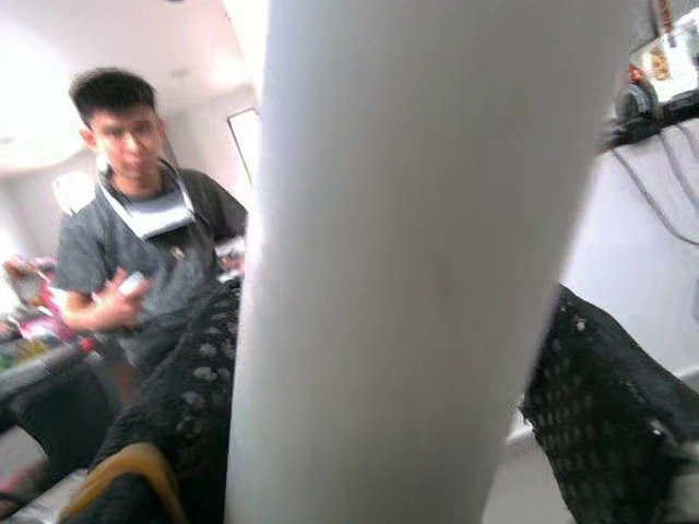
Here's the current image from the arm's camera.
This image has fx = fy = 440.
- Please tell me the depth of point (253, 223) as seen from the camera. Report lengths in cm. Digits only.
= 5.7
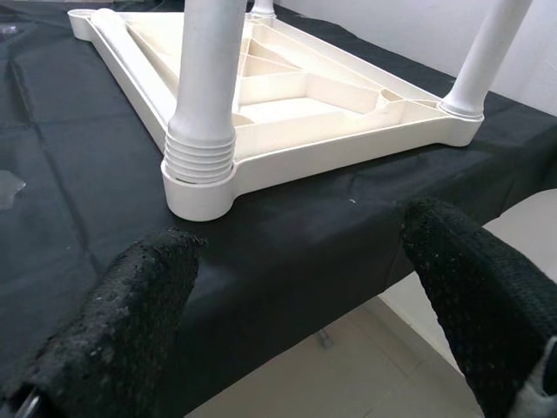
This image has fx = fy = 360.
- Please tell me the depth of point (505, 124) as seen from the camera. Report lengths in cm. Digits only.
= 52.9
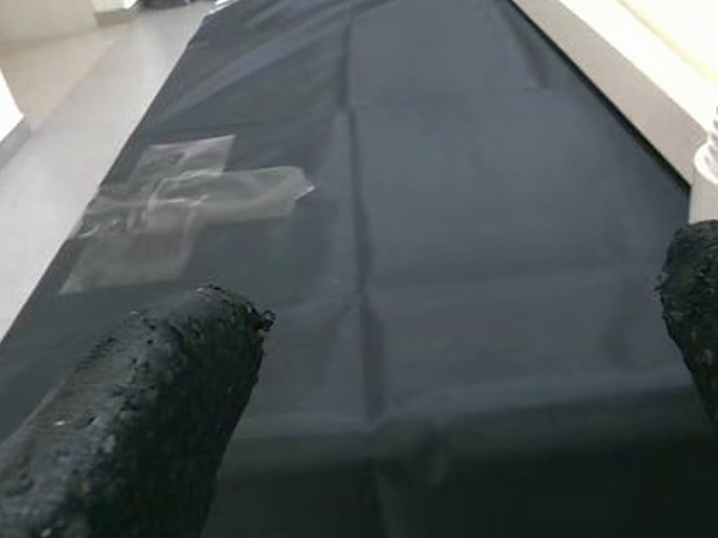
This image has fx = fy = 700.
- Please tell me the depth of point (472, 376) as seen from the camera. Report lengths in cm. Digits only.
= 23.4
